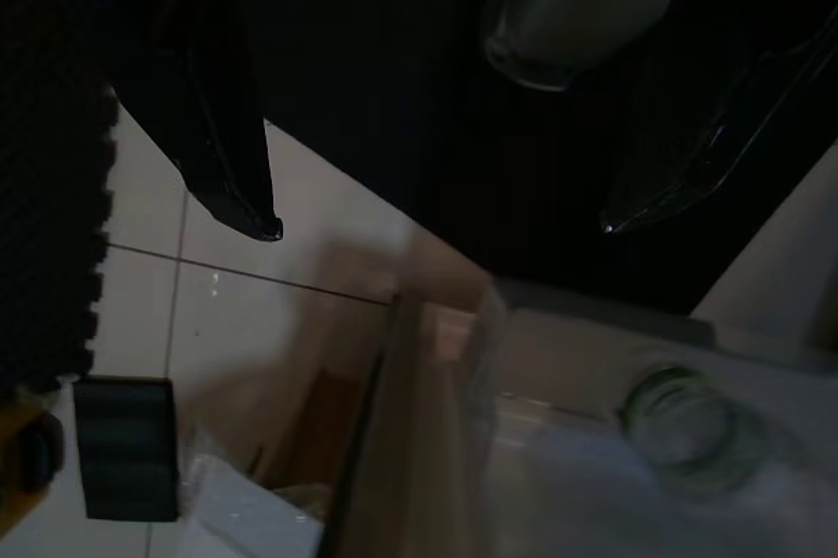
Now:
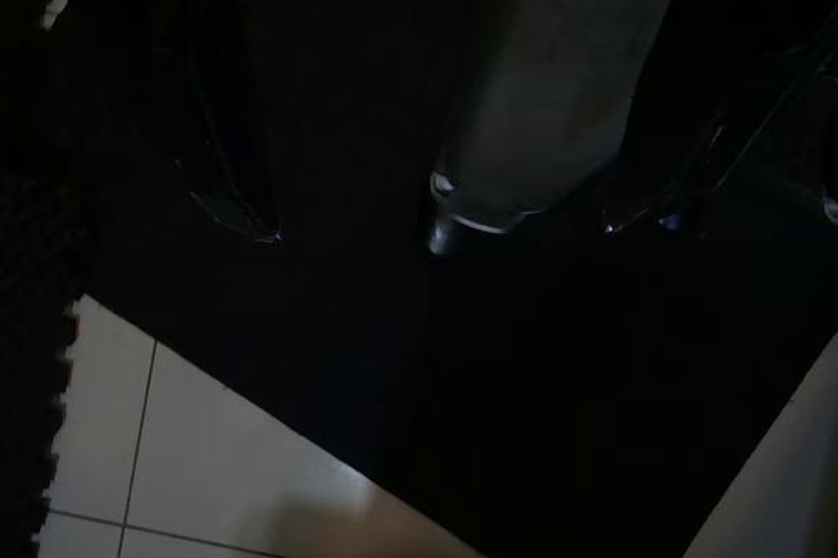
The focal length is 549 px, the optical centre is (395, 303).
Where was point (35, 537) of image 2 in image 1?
[99, 268]
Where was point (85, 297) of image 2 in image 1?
hidden
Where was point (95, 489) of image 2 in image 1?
[150, 224]
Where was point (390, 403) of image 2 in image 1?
[430, 141]
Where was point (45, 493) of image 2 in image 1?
[103, 228]
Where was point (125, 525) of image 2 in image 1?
[180, 259]
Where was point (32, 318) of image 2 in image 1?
[80, 40]
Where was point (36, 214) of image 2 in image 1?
out of view
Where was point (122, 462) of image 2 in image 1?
[174, 198]
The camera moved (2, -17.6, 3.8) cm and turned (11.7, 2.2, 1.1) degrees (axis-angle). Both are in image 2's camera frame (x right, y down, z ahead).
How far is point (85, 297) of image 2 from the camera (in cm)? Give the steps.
In image 1: hidden, so can't triangulate
Estimated depth ~ 63.6 cm
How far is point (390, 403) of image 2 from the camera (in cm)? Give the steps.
In image 1: (430, 141)
Lens distortion: small
Corrected for the turn = (430, 141) rotated by (-11.7, -2.2, -1.1) degrees = (406, 257)
Parallax in y = 257 - 403 = -146 px
Pixels from centre = 257 - 303 = -46 px
Depth = (focal length * move down - pixels from centre * move ahead) / parallax = (549 * (-17.6) - (-46) * 3.8) / (-146) = (-9662.4 - (-174.8)) / (-146) = -9487.6 / (-146) = 65.0 cm
